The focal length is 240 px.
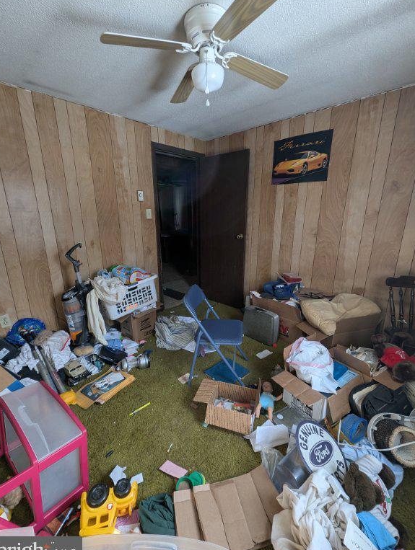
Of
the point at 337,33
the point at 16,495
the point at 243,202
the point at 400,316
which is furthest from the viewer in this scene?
the point at 243,202

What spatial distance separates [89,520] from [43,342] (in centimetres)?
147

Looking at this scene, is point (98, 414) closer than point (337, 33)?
No

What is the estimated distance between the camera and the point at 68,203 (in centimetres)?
235

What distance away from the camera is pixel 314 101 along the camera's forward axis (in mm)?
2217

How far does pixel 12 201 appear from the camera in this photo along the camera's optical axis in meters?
2.03

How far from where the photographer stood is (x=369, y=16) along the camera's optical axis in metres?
1.25

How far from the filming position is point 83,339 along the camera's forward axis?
233cm

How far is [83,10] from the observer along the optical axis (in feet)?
3.94

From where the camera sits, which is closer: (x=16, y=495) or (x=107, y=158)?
(x=16, y=495)

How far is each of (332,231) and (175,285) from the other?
2722 millimetres

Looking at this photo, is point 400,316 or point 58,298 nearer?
point 400,316

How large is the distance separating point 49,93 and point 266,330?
9.45 ft

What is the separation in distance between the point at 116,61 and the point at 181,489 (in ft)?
8.29

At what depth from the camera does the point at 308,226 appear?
2.66 metres

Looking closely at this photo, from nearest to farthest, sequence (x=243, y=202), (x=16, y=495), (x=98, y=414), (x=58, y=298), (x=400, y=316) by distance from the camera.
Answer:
(x=16, y=495), (x=98, y=414), (x=400, y=316), (x=58, y=298), (x=243, y=202)

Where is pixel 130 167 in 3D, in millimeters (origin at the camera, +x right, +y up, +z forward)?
(-873, 1211, 2759)

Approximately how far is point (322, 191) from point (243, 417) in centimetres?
222

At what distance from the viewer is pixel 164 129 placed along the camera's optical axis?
2.99 m

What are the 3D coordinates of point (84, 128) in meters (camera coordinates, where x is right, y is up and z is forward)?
(-1.19, 1.41, 2.35)

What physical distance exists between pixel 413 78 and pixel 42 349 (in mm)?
3592

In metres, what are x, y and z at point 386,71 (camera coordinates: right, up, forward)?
(1.25, 1.42, 1.73)

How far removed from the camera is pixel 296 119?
255 centimetres
